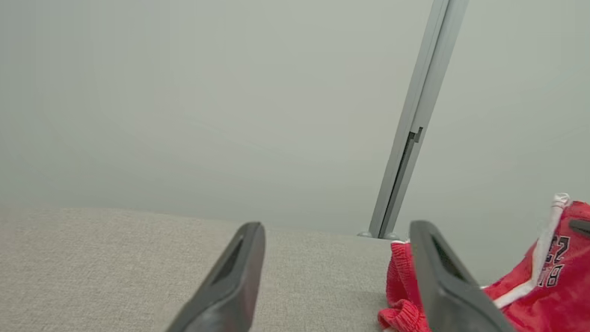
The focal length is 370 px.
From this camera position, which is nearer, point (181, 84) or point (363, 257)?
point (363, 257)

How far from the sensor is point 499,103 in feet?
2.51

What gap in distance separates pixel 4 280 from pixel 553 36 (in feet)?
3.15

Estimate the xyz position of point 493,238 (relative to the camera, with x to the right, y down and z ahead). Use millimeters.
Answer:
(507, 185, 870)

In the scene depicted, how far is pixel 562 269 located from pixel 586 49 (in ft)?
2.21

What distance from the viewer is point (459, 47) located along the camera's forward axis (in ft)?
2.40

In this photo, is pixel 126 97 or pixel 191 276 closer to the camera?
pixel 191 276

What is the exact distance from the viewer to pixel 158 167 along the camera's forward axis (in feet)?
2.52

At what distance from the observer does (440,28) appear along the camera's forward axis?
720 millimetres

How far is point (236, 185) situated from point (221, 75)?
8.55 inches

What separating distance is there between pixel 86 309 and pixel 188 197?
1.603ft

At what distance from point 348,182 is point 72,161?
21.39 inches

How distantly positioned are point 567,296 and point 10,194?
928 mm

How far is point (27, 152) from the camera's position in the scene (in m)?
0.75

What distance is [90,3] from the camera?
26.70 inches

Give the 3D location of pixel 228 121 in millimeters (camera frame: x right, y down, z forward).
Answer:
(-127, -85, 749)

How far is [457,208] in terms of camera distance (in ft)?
2.77

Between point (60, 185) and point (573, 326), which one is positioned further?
point (60, 185)

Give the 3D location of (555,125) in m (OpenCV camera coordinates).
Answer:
(0.600, -0.097, 0.783)

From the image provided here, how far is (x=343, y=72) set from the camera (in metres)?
0.73

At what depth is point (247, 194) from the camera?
797 mm

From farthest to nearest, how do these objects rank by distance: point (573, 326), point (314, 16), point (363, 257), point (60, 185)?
point (60, 185) > point (314, 16) > point (363, 257) > point (573, 326)

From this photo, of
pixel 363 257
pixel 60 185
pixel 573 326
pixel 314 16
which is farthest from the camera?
pixel 60 185
